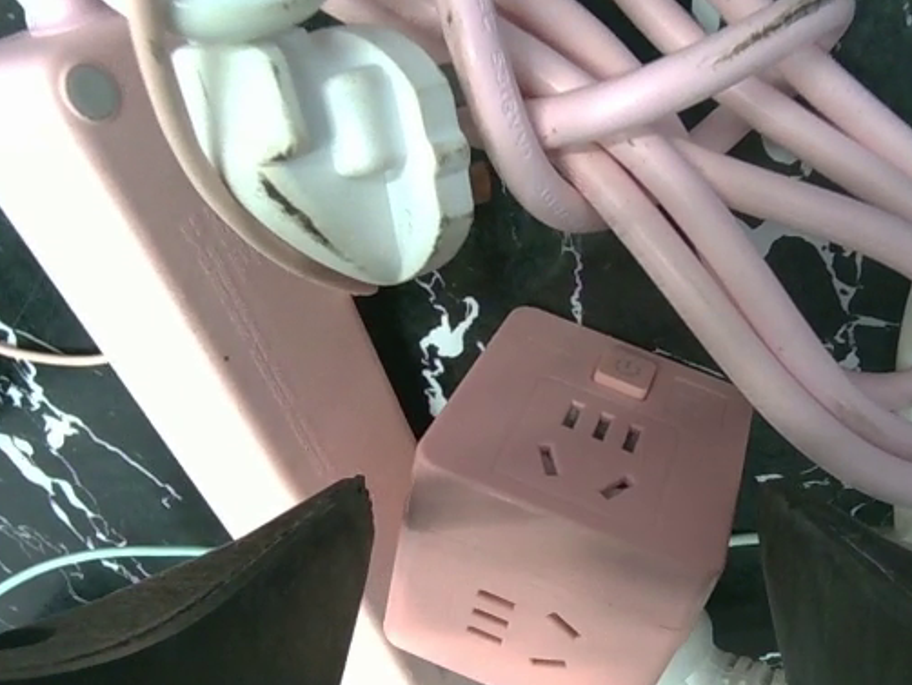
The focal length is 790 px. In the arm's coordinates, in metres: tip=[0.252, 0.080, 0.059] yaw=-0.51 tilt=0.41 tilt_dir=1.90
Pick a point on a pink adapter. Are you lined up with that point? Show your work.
Pink adapter: at (580, 449)
Spot straight below the gripper: (563, 493)
Gap right in the image ≈ 0.002 m
Gap up in the image ≈ 0.007 m
Image right, in the arm's axes = (cos(yaw), sin(yaw)) = (cos(-0.51), sin(-0.51)) = (0.873, -0.488)
Image up, in the arm's axes = (-sin(yaw), cos(yaw)) = (0.488, 0.873)
Move = gap right × image right + gap up × image up = 0.002 × (0.873, -0.488) + 0.007 × (0.488, 0.873) = (0.005, 0.005) m
New position = tip + move = (0.252, 0.080) + (0.005, 0.005) = (0.257, 0.085) m
Distance to move = √(0.005² + 0.005²) = 0.007 m
Lined up (within 0.02 m)? 0.007 < 0.02, so yes
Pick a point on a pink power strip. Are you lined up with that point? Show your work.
Pink power strip: at (237, 347)
Spot straight below the gripper: (563, 493)
Gap right in the image ≈ -0.063 m
Gap up in the image ≈ 0.023 m
Image right, in the arm's axes = (cos(yaw), sin(yaw)) = (cos(-0.51), sin(-0.51)) = (0.873, -0.488)
Image up, in the arm's axes = (-sin(yaw), cos(yaw)) = (0.488, 0.873)
Move = gap right × image right + gap up × image up = -0.063 × (0.873, -0.488) + 0.023 × (0.488, 0.873) = (-0.044, 0.051) m
New position = tip + move = (0.252, 0.080) + (-0.044, 0.051) = (0.208, 0.131) m
Distance to move = √((-0.044)² + 0.051²) = 0.067 m
Lined up (within 0.02 m)? 0.067 ≥ 0.02, so no
